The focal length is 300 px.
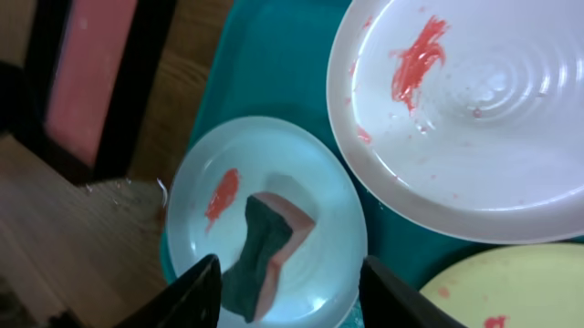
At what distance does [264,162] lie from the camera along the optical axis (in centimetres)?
25.8

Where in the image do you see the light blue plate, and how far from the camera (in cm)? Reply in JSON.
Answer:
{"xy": [301, 169], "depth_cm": 24.2}

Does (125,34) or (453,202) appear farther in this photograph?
(125,34)

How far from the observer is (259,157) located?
261mm

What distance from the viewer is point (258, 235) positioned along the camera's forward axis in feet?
0.731

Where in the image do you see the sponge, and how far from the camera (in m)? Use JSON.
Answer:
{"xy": [265, 255], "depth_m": 0.226}

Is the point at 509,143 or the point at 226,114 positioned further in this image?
the point at 226,114

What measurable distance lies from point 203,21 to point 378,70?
19.2cm

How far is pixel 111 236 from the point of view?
0.355 m

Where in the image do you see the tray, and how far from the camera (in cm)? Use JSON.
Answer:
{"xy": [275, 64], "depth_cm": 25.8}

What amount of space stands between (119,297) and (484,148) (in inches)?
15.71

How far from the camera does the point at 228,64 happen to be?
0.274 metres

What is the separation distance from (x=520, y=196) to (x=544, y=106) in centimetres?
5.4

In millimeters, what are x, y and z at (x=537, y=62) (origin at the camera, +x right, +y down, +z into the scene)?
(144, -58, 170)

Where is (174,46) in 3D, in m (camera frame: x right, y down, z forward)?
(-0.123, -0.125, 0.315)

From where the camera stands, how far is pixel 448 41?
0.620 feet

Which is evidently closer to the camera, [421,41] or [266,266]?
[421,41]

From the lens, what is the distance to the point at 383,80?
20.8 cm

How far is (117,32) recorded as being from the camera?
0.352 meters

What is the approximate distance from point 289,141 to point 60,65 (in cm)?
36.4
